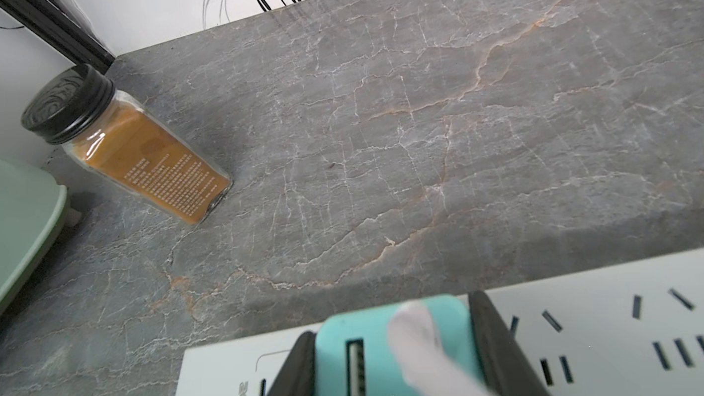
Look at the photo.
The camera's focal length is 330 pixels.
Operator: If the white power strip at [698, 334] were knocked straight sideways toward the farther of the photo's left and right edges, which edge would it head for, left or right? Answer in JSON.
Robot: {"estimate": "left"}
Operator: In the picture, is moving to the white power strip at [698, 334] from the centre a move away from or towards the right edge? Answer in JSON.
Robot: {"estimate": "towards"}
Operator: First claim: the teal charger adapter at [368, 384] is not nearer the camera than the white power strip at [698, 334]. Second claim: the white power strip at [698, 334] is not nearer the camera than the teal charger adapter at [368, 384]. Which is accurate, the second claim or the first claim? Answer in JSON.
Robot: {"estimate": "the second claim"}
